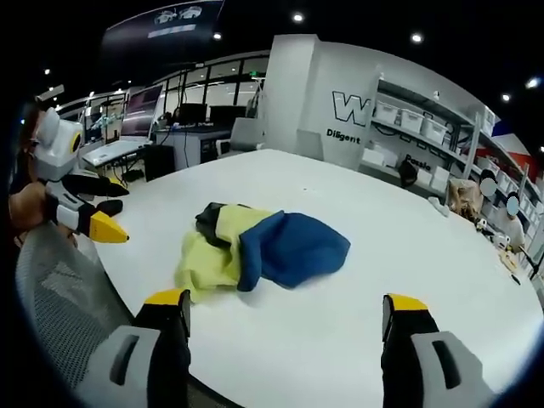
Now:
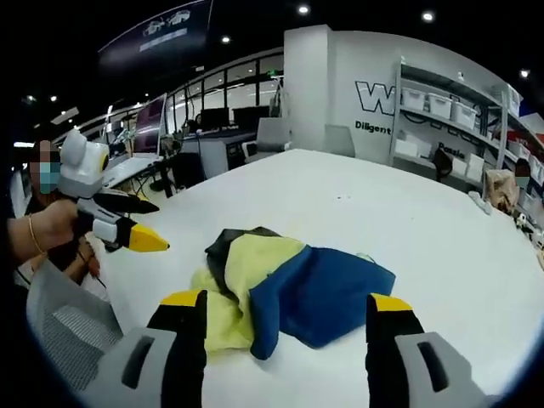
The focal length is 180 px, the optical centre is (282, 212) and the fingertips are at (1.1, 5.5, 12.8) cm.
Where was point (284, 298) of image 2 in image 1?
[263, 247]
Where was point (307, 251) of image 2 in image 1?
[281, 213]
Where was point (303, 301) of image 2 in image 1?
[276, 252]
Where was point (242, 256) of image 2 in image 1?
[230, 217]
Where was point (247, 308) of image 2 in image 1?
[237, 249]
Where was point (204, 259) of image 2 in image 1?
[193, 224]
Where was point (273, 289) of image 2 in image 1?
[257, 234]
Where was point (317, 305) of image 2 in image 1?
[288, 255]
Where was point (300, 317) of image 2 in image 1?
[275, 264]
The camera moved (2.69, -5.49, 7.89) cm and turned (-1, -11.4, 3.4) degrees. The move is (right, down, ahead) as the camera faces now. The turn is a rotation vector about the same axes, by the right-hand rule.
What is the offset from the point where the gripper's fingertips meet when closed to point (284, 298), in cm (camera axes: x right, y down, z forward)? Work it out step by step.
Match in image 1: (263, 247)
Lens distortion: too large to triangulate
Estimated depth ~ 20.4 cm
Right of the camera ~ 0.3 cm
Down from the camera ~ 10.6 cm
Offset = (right, down, depth) - fingertips = (0.3, 10.6, 20.4) - (1.1, 5.5, 12.8) = (-0.8, 5.1, 7.6) cm
Between the fingers? no
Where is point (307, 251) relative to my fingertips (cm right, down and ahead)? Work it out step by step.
Match in image 1: (281, 213)
Lens distortion: small
Without the rotation = (281, 213) rotated by (1, 11.4, -3.4) degrees = (317, 209)
Shift in y = 209 - 251 = -42 px
Pixels from centre = 209 - 212 = -3 px
Depth = (focal length * move down - pixels from centre * move ahead) / shift = (180 * (-5.49) - (-3) * 7.89) / (-42) = (-988.2 - (-23.67)) / (-42) = -964.53 / (-42) = 23.0 cm
Right of the camera = (x - centre x) * depth / focal length = (307 - 282) * 23.0 / 180 = 3.2 cm
Down from the camera = (y - centre y) * depth / focal length = (251 - 212) * 23.0 / 180 = 5.0 cm
Offset = (right, down, depth) - fingertips = (3.2, 5.0, 23.0) - (1.1, 5.5, 12.8) = (2.1, -0.5, 10.2) cm
Between the fingers? no
